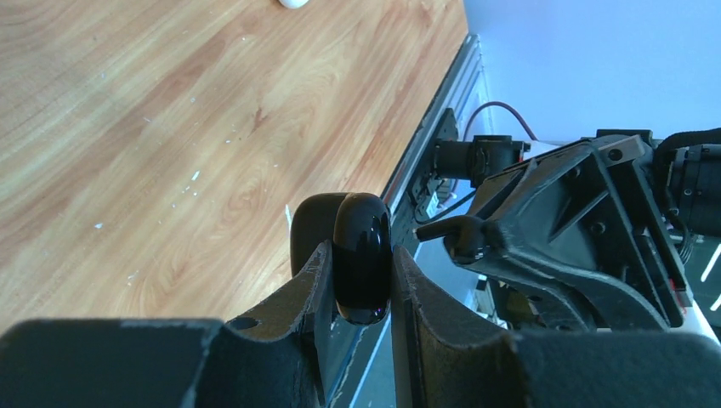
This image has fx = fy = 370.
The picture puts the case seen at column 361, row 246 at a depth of 13.2 centimetres.
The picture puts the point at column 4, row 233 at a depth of 18.6 centimetres.
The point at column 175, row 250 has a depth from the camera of 26.4 centimetres.
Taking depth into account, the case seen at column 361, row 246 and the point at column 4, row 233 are 19.1 centimetres apart.
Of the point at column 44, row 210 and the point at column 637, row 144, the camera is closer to the point at column 637, row 144.
